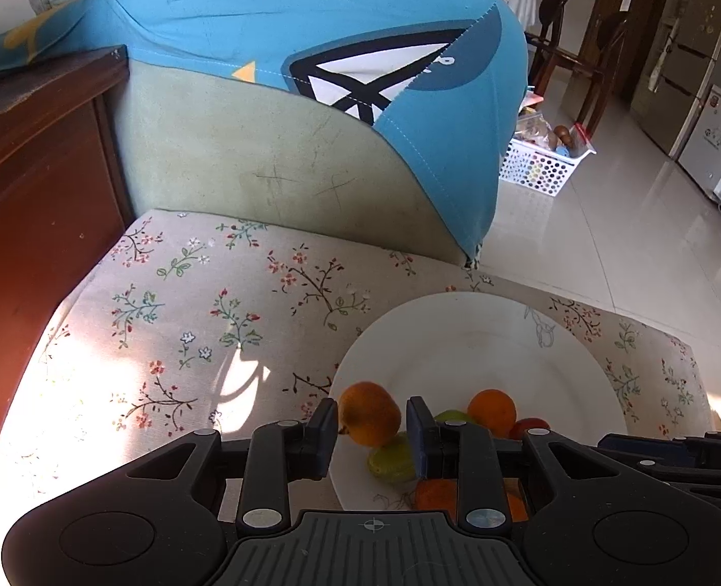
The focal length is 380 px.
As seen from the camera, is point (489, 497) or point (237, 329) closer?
point (489, 497)

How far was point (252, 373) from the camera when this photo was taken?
22.8 centimetres

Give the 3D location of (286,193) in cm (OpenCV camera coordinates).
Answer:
(-5.8, -7.8, 28.9)

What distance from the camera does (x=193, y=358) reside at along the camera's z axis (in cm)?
22.9

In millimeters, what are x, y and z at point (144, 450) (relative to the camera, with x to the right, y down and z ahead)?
(-129, 91, 186)

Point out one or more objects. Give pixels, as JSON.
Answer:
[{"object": "red-brown wooden cabinet", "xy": [26, 207]}]

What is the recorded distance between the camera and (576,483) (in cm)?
6.2

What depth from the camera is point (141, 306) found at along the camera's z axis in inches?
9.79

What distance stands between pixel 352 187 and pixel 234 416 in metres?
0.18

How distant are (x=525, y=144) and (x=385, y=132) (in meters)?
0.95

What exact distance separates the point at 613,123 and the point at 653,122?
0.54 metres

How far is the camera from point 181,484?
0.218 ft

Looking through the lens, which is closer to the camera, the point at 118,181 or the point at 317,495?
the point at 317,495

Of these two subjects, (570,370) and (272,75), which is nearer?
(272,75)

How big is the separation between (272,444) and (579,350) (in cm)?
24.3

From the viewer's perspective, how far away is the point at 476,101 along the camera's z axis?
0.694 ft

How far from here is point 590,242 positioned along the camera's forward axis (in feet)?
3.21

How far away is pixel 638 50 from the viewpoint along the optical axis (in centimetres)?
262.2
